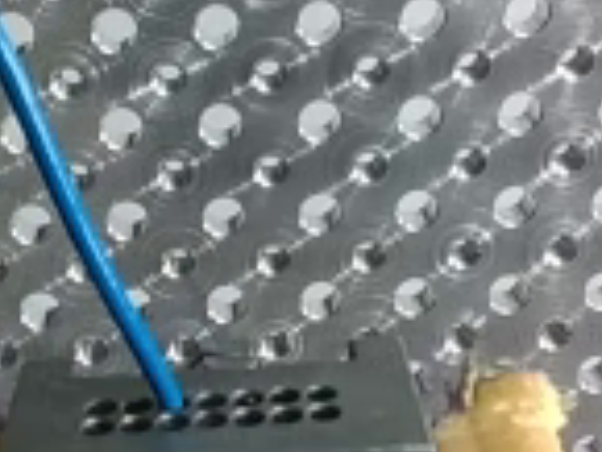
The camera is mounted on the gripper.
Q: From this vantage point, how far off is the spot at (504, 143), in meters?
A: 0.273 m
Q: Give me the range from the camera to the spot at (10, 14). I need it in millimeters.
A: 250 mm
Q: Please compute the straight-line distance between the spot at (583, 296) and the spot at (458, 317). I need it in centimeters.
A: 2.8 cm
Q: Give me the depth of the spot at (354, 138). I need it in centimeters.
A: 26.9 cm
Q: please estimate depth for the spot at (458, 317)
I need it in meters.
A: 0.288 m
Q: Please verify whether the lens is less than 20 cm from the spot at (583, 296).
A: no
